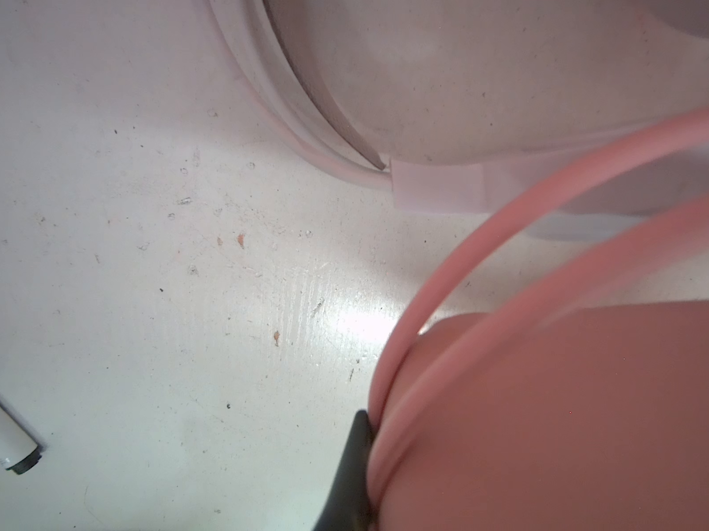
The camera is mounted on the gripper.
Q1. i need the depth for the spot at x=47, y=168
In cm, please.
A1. 16.9

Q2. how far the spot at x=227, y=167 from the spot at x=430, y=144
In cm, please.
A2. 11.1

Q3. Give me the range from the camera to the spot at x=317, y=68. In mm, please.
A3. 149

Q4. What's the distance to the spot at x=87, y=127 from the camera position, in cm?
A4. 16.2

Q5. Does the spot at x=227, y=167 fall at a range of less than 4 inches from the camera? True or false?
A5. False.

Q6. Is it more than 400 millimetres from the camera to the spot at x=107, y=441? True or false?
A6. False.

